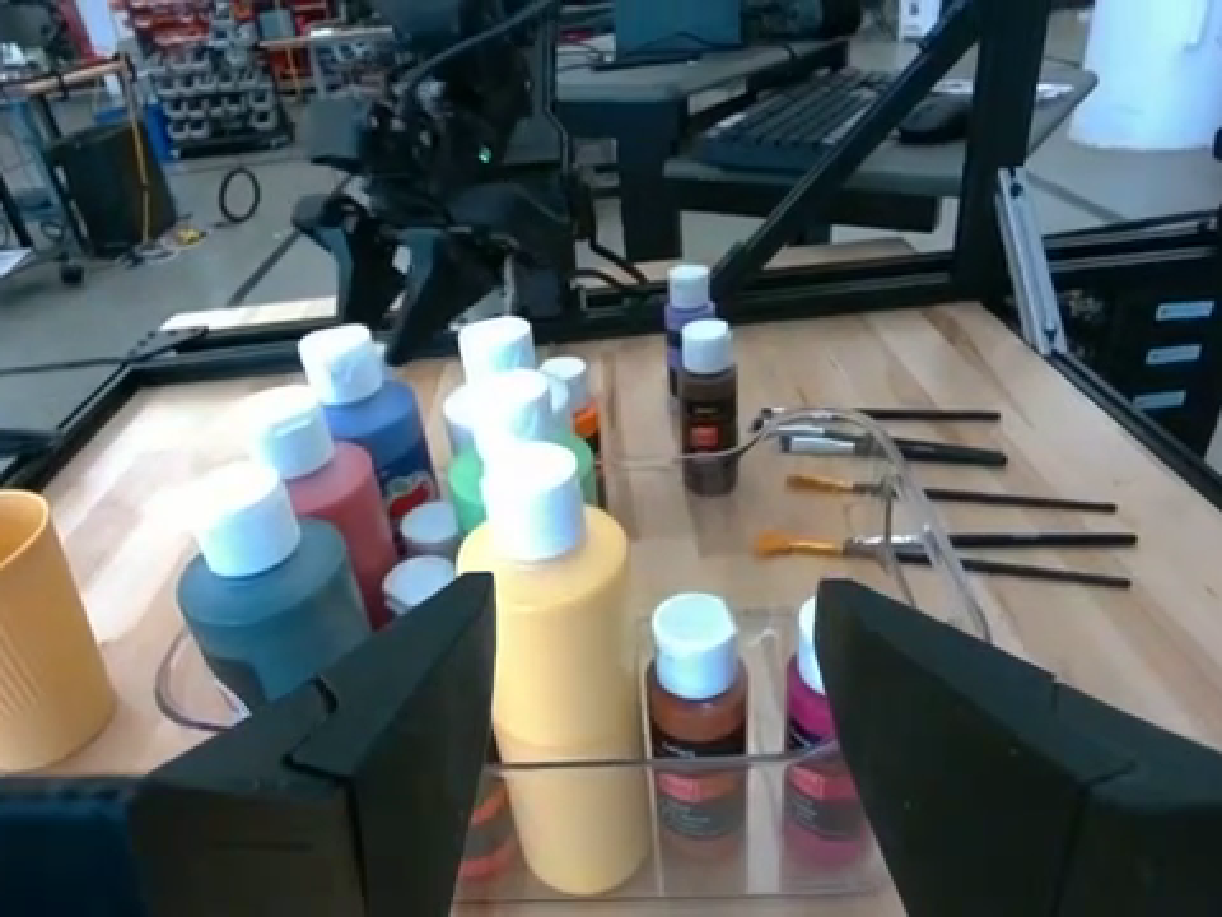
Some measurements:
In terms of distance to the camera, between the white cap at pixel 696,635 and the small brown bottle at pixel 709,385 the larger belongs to the small brown bottle.
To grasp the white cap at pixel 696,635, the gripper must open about 2.5 cm.
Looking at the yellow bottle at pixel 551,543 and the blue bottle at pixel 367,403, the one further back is the blue bottle.
